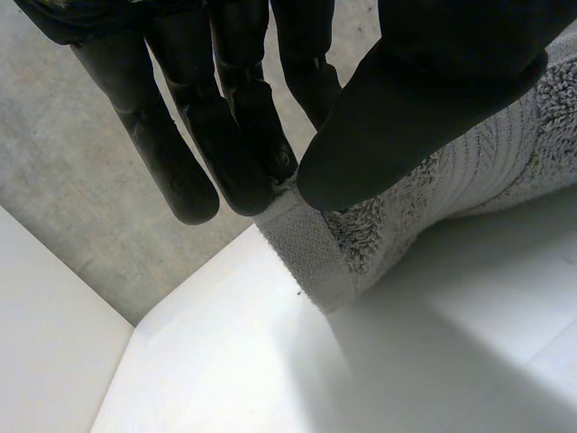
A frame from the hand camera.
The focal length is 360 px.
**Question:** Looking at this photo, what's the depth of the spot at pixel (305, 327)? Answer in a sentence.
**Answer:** It's 26.4 cm away.

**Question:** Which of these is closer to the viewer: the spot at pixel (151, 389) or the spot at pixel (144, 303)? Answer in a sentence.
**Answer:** The closer one is the spot at pixel (151, 389).

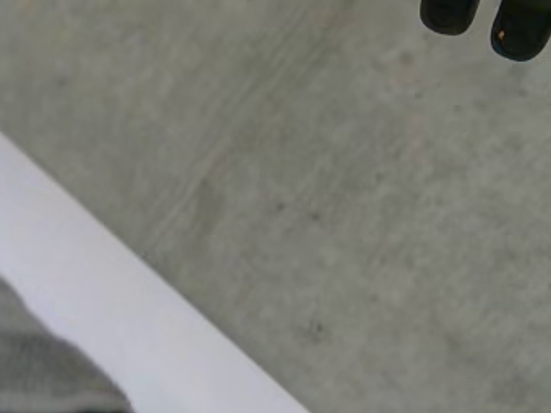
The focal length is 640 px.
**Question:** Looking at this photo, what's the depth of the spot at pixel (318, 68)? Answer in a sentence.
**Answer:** It's 67.2 cm away.

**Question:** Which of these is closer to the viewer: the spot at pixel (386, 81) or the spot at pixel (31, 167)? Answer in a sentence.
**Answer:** The closer one is the spot at pixel (386, 81).

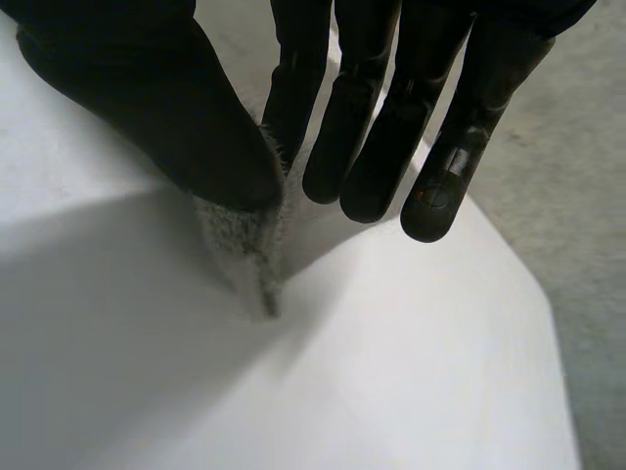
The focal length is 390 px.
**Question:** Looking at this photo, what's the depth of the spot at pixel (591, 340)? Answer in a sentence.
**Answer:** It's 62.3 cm away.

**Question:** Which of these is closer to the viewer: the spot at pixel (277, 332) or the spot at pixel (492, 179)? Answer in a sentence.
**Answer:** The closer one is the spot at pixel (277, 332).

